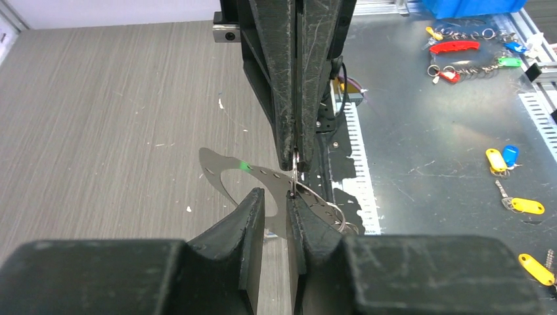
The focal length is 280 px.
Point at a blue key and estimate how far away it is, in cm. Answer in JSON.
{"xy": [511, 150], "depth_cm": 50.8}
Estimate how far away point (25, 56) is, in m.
0.705
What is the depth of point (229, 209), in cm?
48.9
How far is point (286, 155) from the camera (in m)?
0.130
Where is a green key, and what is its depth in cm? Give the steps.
Pixel: (507, 62)
Opposite edges: (498, 62), (521, 62)
Span in pixels = 521 - 498 = 23 px
Real span: about 4.9 cm
Depth = focal length * real span / span in pixels = 280 * 4.9 / 23 = 59.7 cm
